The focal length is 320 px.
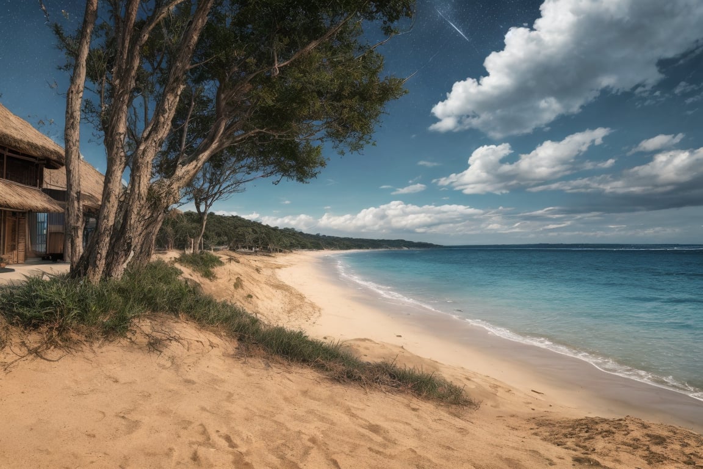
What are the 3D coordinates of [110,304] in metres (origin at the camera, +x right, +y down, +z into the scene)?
(-3.21, 0.93, 4.30)

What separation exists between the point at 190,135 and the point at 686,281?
40309mm

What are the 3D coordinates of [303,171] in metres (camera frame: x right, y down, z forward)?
(-1.62, -2.14, 10.97)

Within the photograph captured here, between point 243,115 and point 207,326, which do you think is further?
point 243,115

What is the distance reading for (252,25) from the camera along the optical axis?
25.2ft

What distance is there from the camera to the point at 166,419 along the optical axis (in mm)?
3025

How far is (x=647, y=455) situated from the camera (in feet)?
11.4

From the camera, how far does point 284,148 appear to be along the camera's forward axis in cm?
964

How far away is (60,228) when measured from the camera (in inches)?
650

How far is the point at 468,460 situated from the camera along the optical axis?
123 inches

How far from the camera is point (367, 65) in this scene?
343 inches

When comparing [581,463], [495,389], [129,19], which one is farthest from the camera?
[495,389]

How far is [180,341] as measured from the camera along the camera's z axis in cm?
448

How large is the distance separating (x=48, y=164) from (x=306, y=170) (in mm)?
12584

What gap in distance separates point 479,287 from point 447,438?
22091 mm

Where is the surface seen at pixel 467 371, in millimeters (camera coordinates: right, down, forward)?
(2643, 3131, 7395)

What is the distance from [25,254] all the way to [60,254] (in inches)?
88.2

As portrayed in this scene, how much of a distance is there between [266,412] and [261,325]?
3202mm

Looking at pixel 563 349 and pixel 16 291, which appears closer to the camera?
pixel 16 291

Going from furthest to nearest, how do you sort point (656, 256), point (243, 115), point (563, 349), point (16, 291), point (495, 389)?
point (656, 256) → point (563, 349) → point (243, 115) → point (495, 389) → point (16, 291)

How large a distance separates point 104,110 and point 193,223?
36.0m

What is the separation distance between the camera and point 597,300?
62.5ft

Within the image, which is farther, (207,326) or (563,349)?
(563,349)
